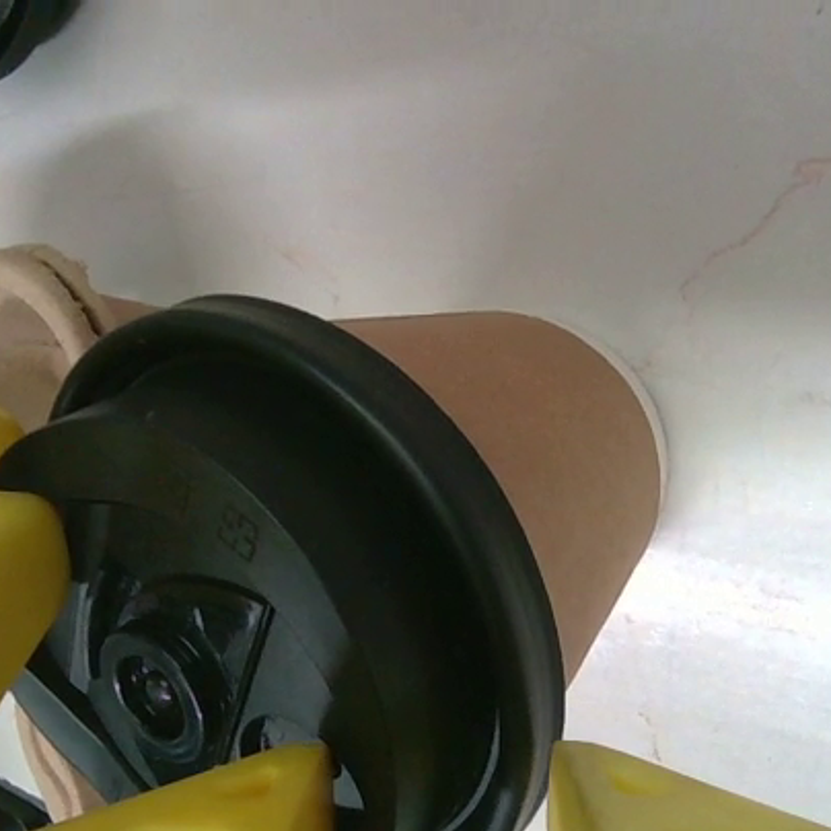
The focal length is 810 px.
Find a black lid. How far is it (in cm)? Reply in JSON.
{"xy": [303, 560], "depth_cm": 8.0}
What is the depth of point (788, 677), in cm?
16.5
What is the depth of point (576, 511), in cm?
11.9
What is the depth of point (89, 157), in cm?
23.1
